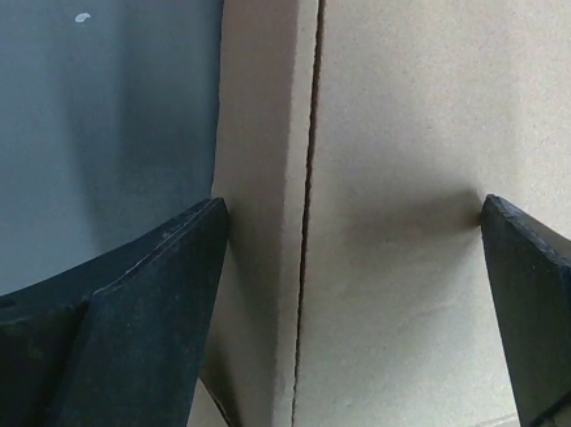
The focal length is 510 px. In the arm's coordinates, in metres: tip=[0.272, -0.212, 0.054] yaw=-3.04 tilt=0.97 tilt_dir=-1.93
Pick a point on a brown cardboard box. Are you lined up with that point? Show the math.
Brown cardboard box: at (464, 17)
Where the gripper would land, going straight down: (351, 210)
Gap right in the image ≈ 0.024 m
Gap up in the image ≈ 0.056 m
Image right, in the arm's axes = (cos(yaw), sin(yaw)) = (cos(-3.04), sin(-3.04)) = (-0.995, -0.101)
Image up, in the arm's axes = (-sin(yaw), cos(yaw)) = (0.101, -0.995)
Move = gap right · image right + gap up · image up = 0.024 · (-0.995, -0.101) + 0.056 · (0.101, -0.995) = (-0.018, -0.058) m
Goal = tip + move = (0.272, -0.212) + (-0.018, -0.058) = (0.254, -0.270) m
Length of the move = √((-0.018)² + (-0.058)²) = 0.061 m
Lined up (within 0.02 m)? 0.061 ≥ 0.02, so no
